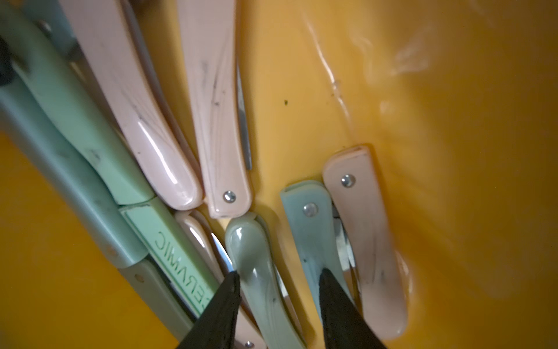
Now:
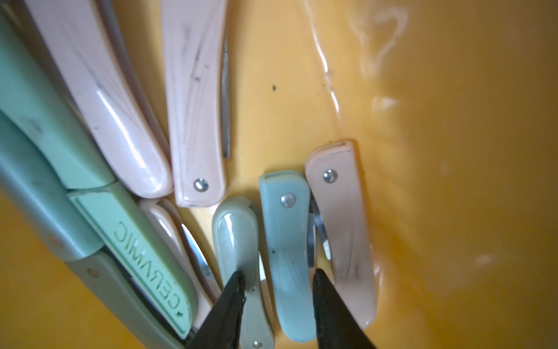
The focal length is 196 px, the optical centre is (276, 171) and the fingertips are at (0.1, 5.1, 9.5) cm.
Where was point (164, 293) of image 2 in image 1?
[198, 297]
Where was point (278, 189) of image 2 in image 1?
[299, 199]
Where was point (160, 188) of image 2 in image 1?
[191, 200]
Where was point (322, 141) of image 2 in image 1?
[337, 147]
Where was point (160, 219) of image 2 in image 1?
[193, 229]
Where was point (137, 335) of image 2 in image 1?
[176, 337]
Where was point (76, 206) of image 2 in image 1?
[125, 219]
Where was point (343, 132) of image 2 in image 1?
[355, 137]
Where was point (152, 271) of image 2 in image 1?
[187, 276]
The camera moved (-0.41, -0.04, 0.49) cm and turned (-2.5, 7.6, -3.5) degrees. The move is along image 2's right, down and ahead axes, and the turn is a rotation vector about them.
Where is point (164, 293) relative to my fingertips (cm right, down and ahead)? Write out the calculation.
In image 1: (198, 297)
Lens distortion: small
Without the rotation = (198, 297) rotated by (2.5, -7.6, 3.5) degrees = (161, 287)
Parallax in y = 287 - 293 = -6 px, too small to triangulate
Estimated depth ~ 9.3 cm
Right of the camera ~ -5.4 cm
Down from the camera ~ 5.4 cm
From the fingertips = (right, down, depth) - fingertips = (-5.4, 5.4, 9.3) - (0.1, 5.1, 9.5) = (-5.5, 0.3, -0.2) cm
Would the fingertips close on that exact spot? no
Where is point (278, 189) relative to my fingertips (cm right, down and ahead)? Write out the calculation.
In image 1: (299, 199)
Lens distortion: small
Without the rotation = (299, 199) rotated by (2.5, -7.6, 3.5) degrees = (271, 191)
Parallax in x = 271 - 278 = -7 px, too small to triangulate
Estimated depth ~ 8.3 cm
Right of the camera = (x - centre x) * depth / focal length = (278 - 276) * 8.3 / 196 = 0.1 cm
Down from the camera = (y - centre y) * depth / focal length = (189 - 171) * 8.3 / 196 = 0.8 cm
From the fingertips = (right, down, depth) - fingertips = (0.1, 0.8, 8.3) - (0.1, 5.1, 9.5) = (0.0, -4.3, -1.2) cm
Would the fingertips close on that exact spot? no
